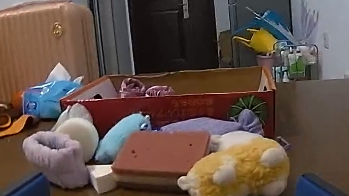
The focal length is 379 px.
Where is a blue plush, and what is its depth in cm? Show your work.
Position in the image: (121, 133)
Endpoints: (94, 158), (146, 115)
Span in pixels = sqrt((146 - 94)^2 + (158 - 115)^2) = 67 px
Physical span ≈ 8.9 cm
Distance = focal length * physical span / span in pixels = 379 * 8.9 / 67 = 50.3 cm
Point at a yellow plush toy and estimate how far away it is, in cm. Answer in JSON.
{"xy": [236, 171], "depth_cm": 33.1}
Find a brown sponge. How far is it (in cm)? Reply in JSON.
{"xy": [160, 156], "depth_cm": 39.9}
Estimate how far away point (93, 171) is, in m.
0.41
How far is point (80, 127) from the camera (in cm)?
48.4
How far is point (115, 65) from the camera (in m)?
4.56
